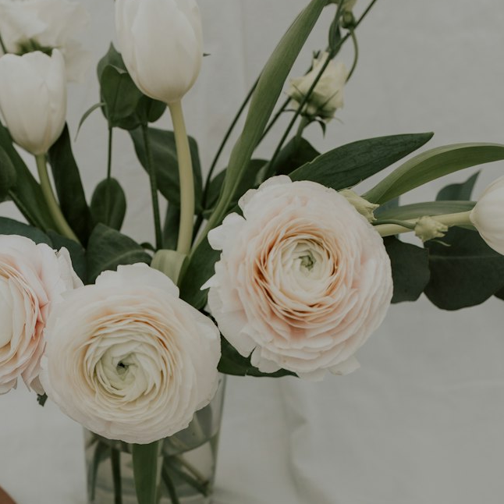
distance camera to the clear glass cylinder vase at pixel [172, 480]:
110.1 centimetres.
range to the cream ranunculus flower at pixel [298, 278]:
81.0 centimetres.
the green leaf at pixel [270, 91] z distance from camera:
87.6 centimetres.
